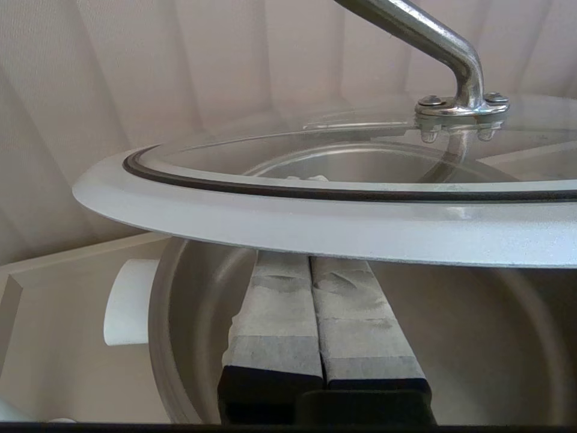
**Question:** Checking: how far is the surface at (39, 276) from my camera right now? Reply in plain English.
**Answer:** 17.3 inches from the camera.

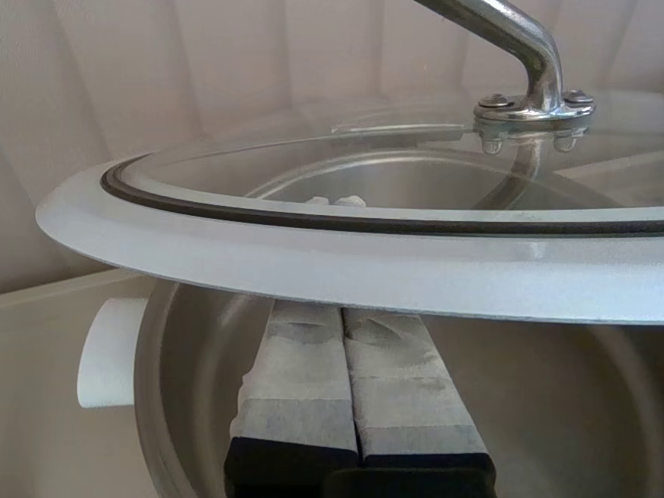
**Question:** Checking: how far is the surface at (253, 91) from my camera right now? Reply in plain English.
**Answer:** 16.1 inches from the camera.

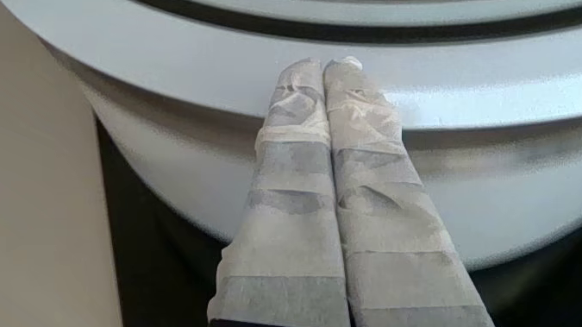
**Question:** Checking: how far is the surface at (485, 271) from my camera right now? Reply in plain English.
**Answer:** 10.5 inches from the camera.

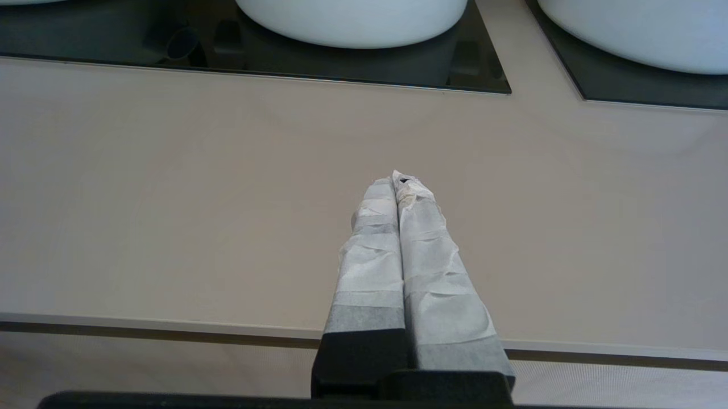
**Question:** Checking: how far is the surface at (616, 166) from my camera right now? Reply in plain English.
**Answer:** 13.0 inches from the camera.

